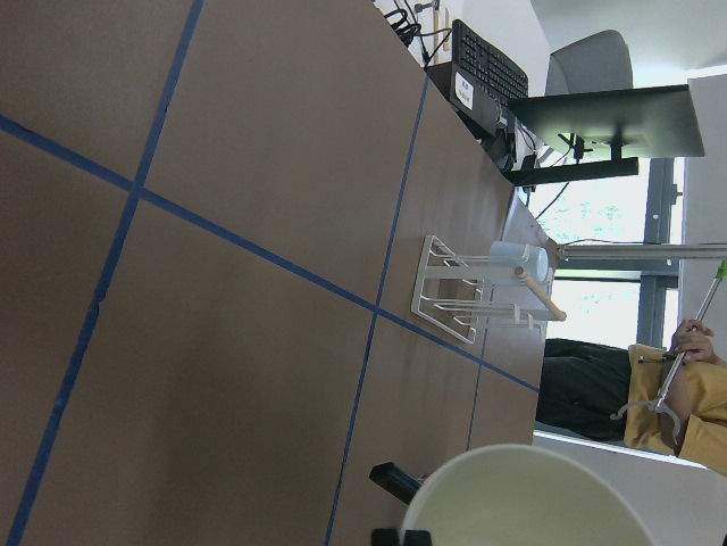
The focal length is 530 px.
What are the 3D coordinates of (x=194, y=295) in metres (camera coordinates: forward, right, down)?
(0.514, -0.165, 0.018)

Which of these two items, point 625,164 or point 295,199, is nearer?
point 295,199

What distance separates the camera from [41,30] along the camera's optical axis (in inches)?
15.54

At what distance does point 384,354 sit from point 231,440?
292 mm

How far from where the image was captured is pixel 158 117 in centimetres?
47.6

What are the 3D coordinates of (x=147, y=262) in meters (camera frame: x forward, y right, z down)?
(0.471, -0.194, -0.012)

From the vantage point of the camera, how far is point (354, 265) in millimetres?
720

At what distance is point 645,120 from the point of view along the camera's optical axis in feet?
3.50

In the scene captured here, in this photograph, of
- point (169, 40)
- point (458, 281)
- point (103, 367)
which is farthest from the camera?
point (458, 281)

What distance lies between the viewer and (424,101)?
860mm

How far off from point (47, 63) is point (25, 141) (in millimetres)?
64

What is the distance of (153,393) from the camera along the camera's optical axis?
1.577ft

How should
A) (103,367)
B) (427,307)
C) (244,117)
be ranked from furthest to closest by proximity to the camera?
(427,307) > (244,117) > (103,367)

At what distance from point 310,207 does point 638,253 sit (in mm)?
1040

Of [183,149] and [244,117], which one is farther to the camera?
[244,117]

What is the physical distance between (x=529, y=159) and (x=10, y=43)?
1.35 m

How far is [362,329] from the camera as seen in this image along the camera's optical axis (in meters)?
0.74

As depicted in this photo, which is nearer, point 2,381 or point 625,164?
point 2,381

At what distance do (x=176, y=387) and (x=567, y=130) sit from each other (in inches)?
40.00

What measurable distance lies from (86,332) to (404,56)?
60.9 cm

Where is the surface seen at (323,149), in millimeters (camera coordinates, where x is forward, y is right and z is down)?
(660, -51, -158)

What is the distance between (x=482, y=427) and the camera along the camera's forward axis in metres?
1.09

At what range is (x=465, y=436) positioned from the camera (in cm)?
102.7
